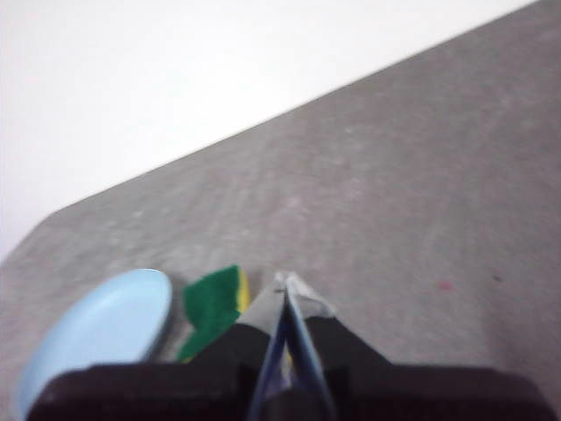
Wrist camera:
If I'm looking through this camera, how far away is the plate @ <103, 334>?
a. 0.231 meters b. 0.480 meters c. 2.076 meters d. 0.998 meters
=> b. 0.480 meters
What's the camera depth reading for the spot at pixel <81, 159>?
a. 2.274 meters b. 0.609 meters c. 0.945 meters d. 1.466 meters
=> c. 0.945 meters
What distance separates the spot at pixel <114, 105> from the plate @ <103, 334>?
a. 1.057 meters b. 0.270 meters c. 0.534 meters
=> c. 0.534 meters
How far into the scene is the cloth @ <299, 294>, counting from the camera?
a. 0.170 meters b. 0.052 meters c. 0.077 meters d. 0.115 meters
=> d. 0.115 meters
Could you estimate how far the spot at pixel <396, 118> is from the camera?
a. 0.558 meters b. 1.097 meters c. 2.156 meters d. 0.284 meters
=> a. 0.558 meters
